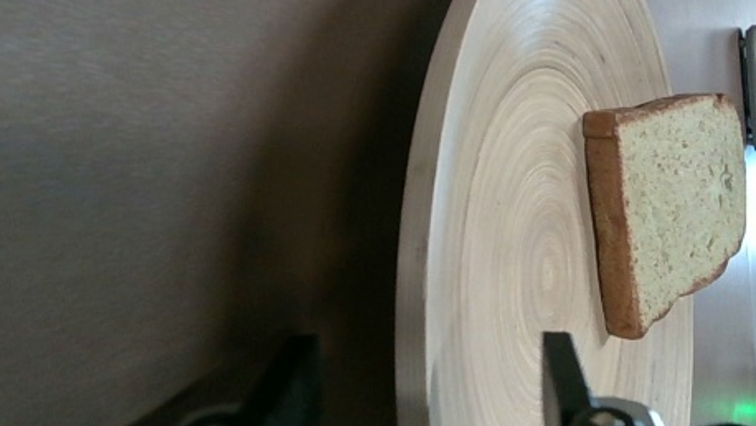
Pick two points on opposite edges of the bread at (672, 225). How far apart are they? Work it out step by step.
Real span ≈ 10.8 cm
Edges: (658, 101), (681, 296)
Apparent span = √((681 - 658)² + (296 - 101)²) = 196 px
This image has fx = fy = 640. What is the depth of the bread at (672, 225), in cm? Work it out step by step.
Depth = focal length · real span / apparent span = 640 · 10.8 / 196 = 35.3 cm
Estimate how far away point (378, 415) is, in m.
0.190
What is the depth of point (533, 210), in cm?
26.9
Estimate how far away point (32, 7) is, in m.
0.110
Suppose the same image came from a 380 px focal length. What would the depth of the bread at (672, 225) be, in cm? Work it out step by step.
Depth = focal length · real span / apparent span = 380 · 10.8 / 196 = 20.9 cm
